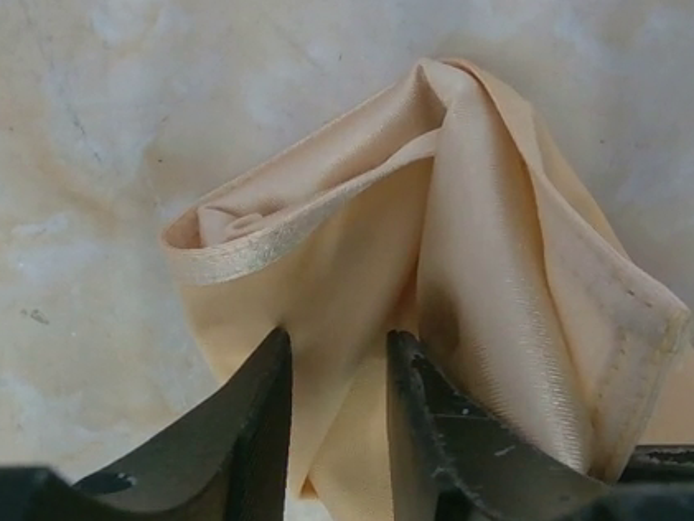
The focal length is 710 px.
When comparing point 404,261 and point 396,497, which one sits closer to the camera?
point 396,497

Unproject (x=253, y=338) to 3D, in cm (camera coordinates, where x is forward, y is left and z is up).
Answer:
(14.6, 1.9, -1.6)

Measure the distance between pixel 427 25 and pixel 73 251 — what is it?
0.307ft

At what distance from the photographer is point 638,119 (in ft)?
0.525

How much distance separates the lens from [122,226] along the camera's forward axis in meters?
0.160

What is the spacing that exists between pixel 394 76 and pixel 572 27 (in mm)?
40

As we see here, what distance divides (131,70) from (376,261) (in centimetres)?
6.8

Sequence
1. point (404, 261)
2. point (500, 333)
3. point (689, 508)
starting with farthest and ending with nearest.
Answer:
point (404, 261), point (500, 333), point (689, 508)

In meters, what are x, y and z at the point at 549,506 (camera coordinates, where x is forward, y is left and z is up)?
(0.039, -0.011, -0.014)

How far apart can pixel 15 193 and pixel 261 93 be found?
2.34 inches

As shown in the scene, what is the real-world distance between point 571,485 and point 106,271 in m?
0.119

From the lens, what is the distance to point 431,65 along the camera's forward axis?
15.0 centimetres

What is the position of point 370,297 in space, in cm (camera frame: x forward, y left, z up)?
(14.6, -0.5, -0.8)

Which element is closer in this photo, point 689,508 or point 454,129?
point 689,508

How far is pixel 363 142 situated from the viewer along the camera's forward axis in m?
0.152

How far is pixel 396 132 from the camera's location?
0.498 feet

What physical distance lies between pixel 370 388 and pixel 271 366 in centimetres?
4.0

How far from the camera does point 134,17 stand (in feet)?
0.500

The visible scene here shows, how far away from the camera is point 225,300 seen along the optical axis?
0.143 meters

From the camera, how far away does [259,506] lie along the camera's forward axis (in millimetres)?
94

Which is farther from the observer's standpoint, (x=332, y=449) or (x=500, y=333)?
(x=332, y=449)

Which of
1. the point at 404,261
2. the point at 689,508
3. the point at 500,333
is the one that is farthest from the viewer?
the point at 404,261

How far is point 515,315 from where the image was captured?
0.374 feet
